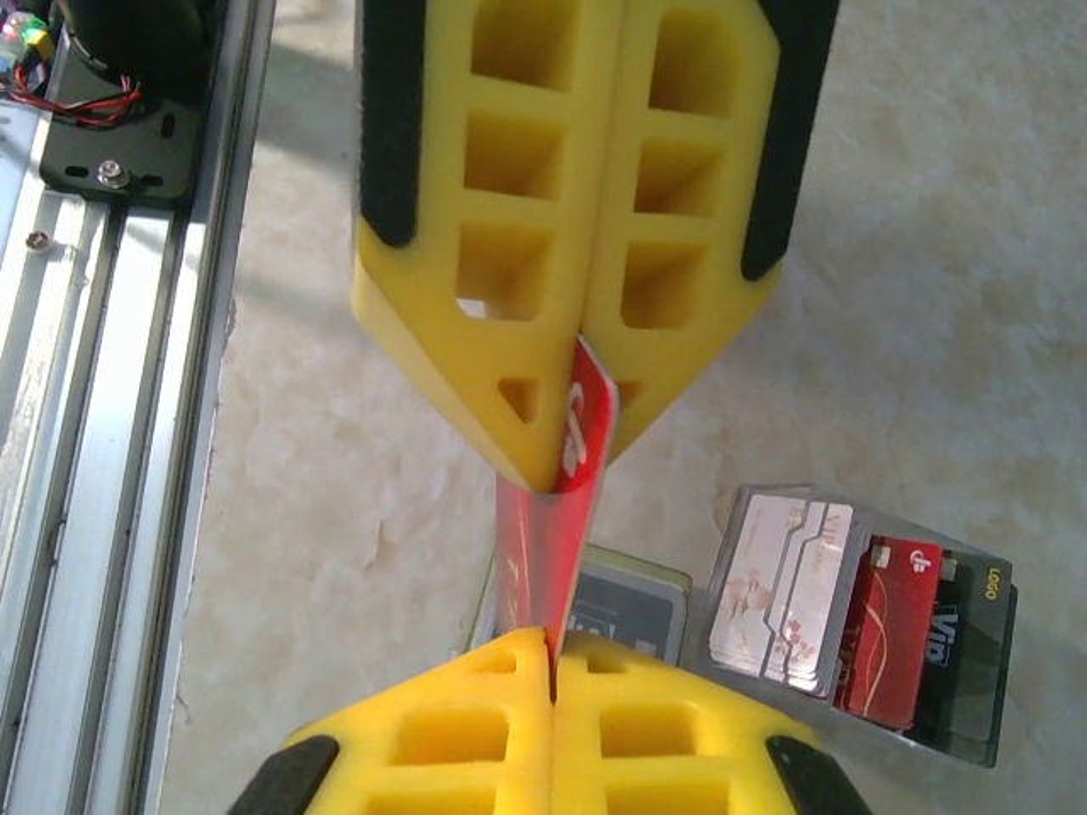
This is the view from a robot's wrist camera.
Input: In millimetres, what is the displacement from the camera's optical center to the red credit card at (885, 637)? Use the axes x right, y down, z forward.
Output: [161, 105, 312]
